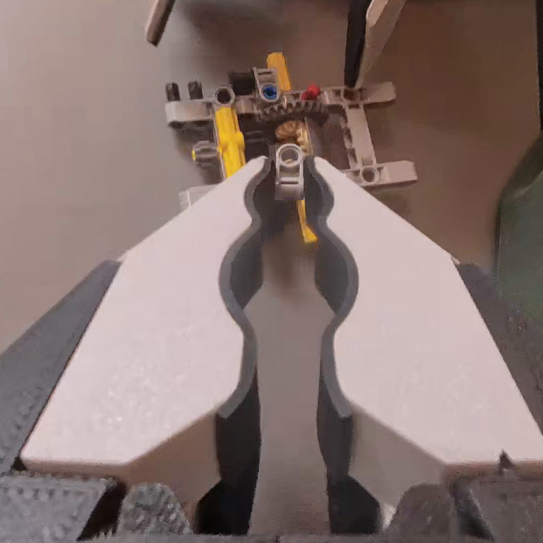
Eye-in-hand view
Input: depth from camera for the spot at (47, 269)
Give it in mm. Leave out the unit.
Output: 169
Input: Is distance camera to the spot at (53, 250) smaller than 100 millimeters? (Y/N)
Output: N
Input: Which of the spot at (289, 251) and the spot at (6, 286) is the camera farther from?
Output: spot at (289, 251)
Input: From where this photo was taken, how far away is the spot at (25, 151)? Give it in mm. Leave out the unit.
Output: 174
Input: From the camera, how far is the spot at (153, 299)? Give it in mm. Leave out the unit.
Output: 90
Input: I'd like the distance from the camera to the spot at (121, 449). Give it in mm. Leave out the unit.
Output: 69
